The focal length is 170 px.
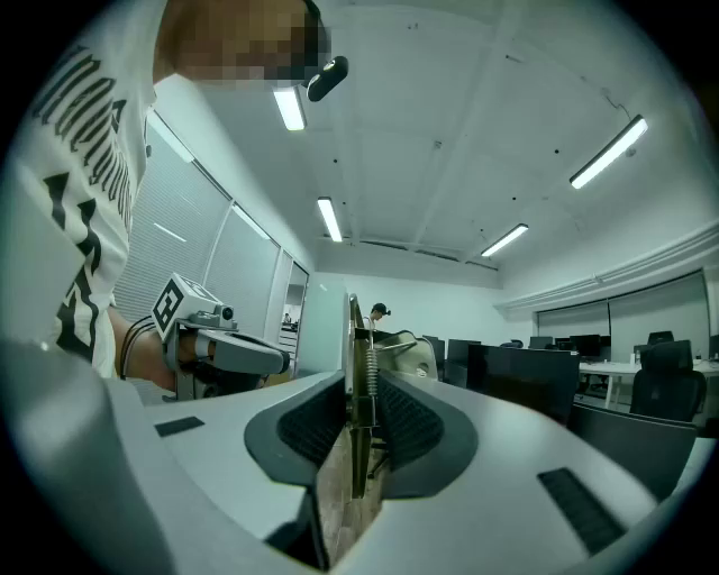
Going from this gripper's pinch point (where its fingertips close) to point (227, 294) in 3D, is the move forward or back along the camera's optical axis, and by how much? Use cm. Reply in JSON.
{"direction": "forward", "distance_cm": 146.9}

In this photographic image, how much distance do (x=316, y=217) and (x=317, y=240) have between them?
25.24 inches

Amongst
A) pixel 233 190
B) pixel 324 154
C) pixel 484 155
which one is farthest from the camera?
pixel 324 154

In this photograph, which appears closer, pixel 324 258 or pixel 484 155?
pixel 484 155

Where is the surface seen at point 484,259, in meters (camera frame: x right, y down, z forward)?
(3.442, -0.790, 4.139)

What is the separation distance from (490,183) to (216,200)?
3627mm

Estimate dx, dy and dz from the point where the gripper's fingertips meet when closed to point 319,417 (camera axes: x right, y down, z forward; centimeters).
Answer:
(-1.4, 0.9, -3.8)

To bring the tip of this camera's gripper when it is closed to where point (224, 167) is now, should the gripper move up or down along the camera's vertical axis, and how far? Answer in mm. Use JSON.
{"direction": "up", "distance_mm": 1315}

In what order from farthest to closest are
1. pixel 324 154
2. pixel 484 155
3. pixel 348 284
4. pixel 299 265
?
pixel 348 284 → pixel 299 265 → pixel 324 154 → pixel 484 155

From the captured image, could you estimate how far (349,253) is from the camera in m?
4.214

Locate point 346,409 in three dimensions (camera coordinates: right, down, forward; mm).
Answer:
(-10, 75, 91)

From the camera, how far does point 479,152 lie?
1622 mm

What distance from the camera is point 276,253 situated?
2.474m

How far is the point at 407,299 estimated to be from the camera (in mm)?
3866

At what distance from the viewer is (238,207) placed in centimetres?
156.3

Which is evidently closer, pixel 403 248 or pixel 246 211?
pixel 246 211

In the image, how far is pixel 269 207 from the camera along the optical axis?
2.128 metres

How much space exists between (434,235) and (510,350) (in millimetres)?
3760

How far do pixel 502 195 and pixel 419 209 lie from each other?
153.0 cm

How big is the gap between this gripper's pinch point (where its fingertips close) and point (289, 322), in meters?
3.763

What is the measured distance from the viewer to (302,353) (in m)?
3.461

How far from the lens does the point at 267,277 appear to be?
231.1 cm

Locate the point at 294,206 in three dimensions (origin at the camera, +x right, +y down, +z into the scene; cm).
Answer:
(-123.9, -150.6, 281.2)

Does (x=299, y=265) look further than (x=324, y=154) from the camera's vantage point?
Yes

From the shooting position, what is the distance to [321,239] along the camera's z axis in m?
4.219

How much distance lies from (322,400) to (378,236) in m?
4.415

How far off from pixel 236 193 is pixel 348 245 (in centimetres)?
297.3
